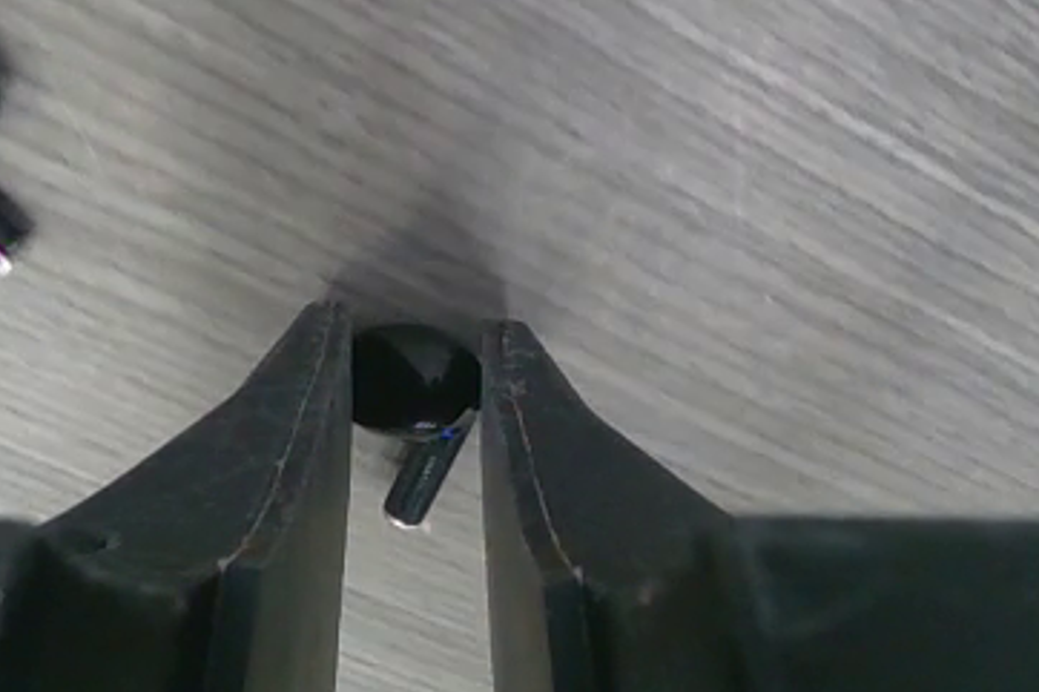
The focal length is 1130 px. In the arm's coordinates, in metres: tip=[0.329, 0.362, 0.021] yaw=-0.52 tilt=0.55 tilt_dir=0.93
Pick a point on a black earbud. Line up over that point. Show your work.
Black earbud: pixel (417, 383)
Going straight down, the gripper lands at: (413, 349)
Gap right in the picture ~ 0.001 m
Gap up in the picture ~ -0.003 m
Picture right, in the arm's axes = (cos(yaw), sin(yaw)) = (cos(-0.52), sin(-0.52)) = (0.868, -0.497)
Picture up, in the arm's axes = (-sin(yaw), cos(yaw)) = (0.497, 0.868)
Move = gap right * picture right + gap up * picture up = 0.001 * (0.868, -0.497) + (-0.003) * (0.497, 0.868) = (-0.001, -0.003) m
Target = tip + move = (0.329, 0.362) + (-0.001, -0.003) = (0.328, 0.359) m
Distance to move = sqrt((-0.001)**2 + (-0.003)**2) = 0.003 m
Lined up already (within 0.02 m)? 0.003 < 0.02, so yes
